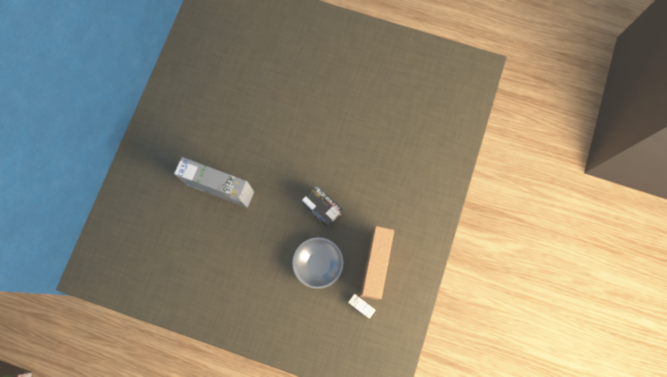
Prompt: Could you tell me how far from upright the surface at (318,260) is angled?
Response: 90°.

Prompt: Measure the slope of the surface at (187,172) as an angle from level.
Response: 0°.

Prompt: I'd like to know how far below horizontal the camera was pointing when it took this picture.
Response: 77°.

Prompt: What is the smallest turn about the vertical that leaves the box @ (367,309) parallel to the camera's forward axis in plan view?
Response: 51°.

